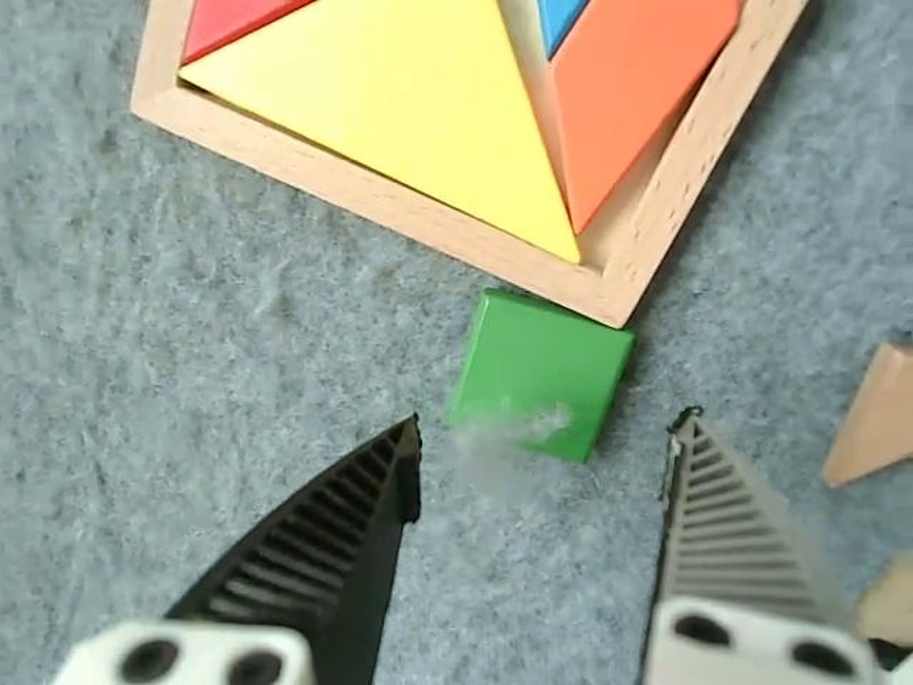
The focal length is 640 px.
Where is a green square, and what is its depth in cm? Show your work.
Location: (539, 374)
Edges: (465, 352), (612, 400)
Size in pixels = sqrt((612 - 465)**2 + (400 - 352)**2) = 155 px
Real size ~ 3.5 cm
Distance = focal length * real size / size in pixels = 640 * 3.5 / 155 = 14.5 cm
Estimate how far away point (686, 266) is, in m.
0.142
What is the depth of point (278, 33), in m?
0.131
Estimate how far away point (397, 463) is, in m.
0.114
